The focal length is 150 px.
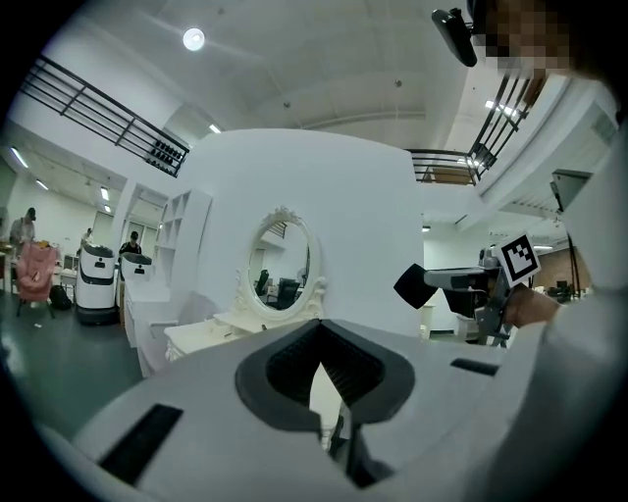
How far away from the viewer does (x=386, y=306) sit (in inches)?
26.99

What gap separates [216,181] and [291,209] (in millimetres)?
1227

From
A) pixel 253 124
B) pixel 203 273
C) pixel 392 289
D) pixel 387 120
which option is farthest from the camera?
pixel 253 124

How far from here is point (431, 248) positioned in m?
3.009

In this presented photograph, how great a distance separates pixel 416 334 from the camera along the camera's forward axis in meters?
0.604

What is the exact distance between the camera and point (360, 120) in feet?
11.657

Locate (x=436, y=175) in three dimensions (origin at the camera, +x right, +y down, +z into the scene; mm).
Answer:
(2364, -1458, 2247)

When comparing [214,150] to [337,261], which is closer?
[337,261]

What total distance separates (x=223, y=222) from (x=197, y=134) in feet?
14.941

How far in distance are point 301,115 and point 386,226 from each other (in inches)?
198.57

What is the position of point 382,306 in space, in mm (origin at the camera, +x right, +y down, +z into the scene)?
(341, 294, 693)

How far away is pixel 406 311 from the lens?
64.6 cm

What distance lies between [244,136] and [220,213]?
110.4 cm

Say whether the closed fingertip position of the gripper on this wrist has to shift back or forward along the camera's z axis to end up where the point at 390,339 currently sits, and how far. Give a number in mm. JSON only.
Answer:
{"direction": "back", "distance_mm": 39}

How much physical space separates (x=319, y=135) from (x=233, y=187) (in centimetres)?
95.4

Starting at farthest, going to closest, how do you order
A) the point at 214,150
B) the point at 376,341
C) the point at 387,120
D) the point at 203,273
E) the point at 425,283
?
the point at 387,120, the point at 214,150, the point at 203,273, the point at 425,283, the point at 376,341

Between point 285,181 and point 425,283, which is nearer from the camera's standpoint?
point 425,283

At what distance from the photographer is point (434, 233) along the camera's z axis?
3.038 m

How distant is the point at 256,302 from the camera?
87.9 cm

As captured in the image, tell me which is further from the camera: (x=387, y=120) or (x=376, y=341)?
(x=387, y=120)

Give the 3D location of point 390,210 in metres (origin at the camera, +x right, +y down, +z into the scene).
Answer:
(0.423, -0.221, 0.775)

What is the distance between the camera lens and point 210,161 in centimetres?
170.0

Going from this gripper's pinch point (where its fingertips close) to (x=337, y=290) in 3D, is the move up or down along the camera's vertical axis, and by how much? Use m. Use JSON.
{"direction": "down", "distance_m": 0.174}

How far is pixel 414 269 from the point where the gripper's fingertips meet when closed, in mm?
222

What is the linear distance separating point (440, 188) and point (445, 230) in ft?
4.436

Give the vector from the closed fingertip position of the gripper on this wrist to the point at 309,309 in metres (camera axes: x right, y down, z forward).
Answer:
(-0.040, 0.273, 0.656)

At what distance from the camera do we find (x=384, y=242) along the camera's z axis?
752 mm
